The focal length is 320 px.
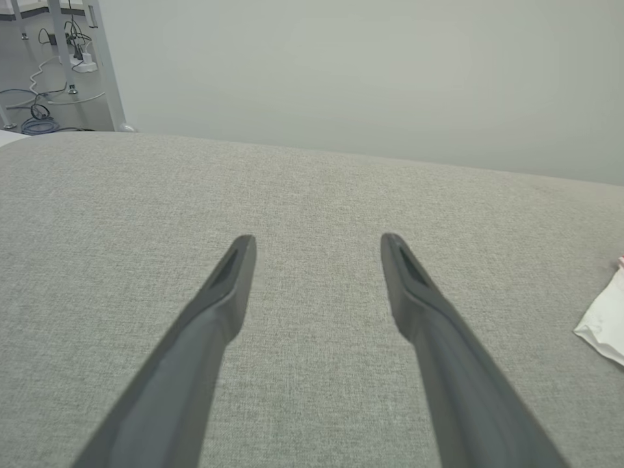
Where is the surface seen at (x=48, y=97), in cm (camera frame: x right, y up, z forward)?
(-107.5, 55.6, 121.7)

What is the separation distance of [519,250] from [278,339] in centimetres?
23.5

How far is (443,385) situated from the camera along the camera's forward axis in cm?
6.3

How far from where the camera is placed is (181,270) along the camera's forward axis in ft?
0.745

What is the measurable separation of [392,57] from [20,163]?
0.542 metres

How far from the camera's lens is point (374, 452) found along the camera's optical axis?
166 millimetres

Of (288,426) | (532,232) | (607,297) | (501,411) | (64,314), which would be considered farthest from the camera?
(532,232)

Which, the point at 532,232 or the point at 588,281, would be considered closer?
the point at 588,281

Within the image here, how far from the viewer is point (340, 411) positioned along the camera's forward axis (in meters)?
0.177

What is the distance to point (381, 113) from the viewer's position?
595 millimetres

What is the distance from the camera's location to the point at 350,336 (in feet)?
0.682

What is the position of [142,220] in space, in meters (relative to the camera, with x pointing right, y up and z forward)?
(-0.141, 0.011, 0.260)

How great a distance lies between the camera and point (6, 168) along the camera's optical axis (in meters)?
0.307

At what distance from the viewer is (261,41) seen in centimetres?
51.6

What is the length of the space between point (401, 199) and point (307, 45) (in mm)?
352

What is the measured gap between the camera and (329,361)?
19.5 centimetres

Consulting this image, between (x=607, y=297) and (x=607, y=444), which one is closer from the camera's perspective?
(x=607, y=444)

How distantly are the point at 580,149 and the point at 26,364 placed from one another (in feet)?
2.915

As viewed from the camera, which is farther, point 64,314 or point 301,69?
point 301,69

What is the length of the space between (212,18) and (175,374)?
58.9 centimetres

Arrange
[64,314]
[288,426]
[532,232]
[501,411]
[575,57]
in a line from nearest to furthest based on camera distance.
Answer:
1. [501,411]
2. [288,426]
3. [64,314]
4. [532,232]
5. [575,57]

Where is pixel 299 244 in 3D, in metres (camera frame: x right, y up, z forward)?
(-0.011, -0.008, 0.260)

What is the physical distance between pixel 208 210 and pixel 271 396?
0.543 feet
